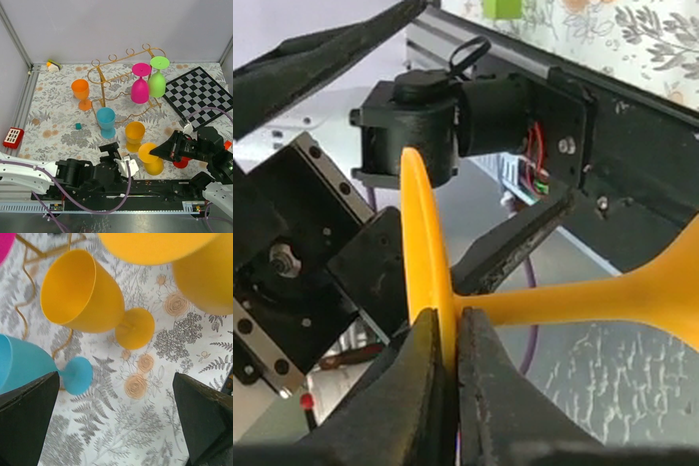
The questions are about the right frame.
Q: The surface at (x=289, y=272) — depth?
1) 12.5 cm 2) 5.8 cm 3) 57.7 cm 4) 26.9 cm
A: 4)
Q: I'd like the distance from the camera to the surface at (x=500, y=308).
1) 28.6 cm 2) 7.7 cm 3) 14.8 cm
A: 3)
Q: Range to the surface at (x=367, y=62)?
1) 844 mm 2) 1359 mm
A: 1)
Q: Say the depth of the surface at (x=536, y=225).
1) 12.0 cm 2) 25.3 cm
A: 2)
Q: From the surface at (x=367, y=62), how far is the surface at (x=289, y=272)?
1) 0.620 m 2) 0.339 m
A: 1)
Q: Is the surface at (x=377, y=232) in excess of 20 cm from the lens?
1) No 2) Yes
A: 2)
